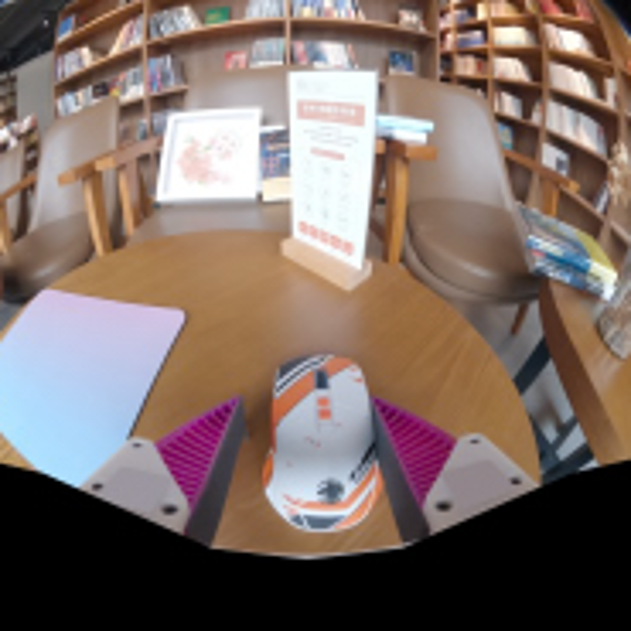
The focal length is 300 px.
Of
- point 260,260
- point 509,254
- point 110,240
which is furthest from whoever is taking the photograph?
point 110,240

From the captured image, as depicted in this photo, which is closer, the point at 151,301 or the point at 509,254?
the point at 151,301

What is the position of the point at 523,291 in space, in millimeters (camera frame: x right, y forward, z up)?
(452, 530, 41)

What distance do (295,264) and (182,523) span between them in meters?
0.301

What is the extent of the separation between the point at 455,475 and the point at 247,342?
0.658 feet

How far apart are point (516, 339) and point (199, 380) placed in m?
1.187

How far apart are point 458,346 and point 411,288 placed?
88 millimetres

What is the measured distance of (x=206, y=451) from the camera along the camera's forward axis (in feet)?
0.345

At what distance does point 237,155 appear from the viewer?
27.91 inches

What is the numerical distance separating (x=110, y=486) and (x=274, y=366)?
172 millimetres

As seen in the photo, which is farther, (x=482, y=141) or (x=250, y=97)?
(x=482, y=141)

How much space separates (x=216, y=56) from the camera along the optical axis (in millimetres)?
1251

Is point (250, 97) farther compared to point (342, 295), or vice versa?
point (250, 97)

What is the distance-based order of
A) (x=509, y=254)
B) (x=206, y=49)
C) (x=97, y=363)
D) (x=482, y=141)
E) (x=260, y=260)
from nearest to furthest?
(x=97, y=363)
(x=260, y=260)
(x=509, y=254)
(x=482, y=141)
(x=206, y=49)

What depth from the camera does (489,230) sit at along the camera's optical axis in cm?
66.4

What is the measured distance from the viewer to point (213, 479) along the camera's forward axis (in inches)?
3.72

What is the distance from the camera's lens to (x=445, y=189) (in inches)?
31.59

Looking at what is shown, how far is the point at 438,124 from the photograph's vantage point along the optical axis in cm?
72.5

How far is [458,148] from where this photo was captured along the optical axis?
0.756 meters

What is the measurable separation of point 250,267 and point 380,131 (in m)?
0.398

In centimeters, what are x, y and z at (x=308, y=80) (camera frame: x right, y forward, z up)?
(-0.5, 21.5, 21.8)

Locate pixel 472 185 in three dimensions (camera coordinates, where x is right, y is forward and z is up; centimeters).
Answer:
(51.3, 80.2, 40.6)

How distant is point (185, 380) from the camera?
217 mm
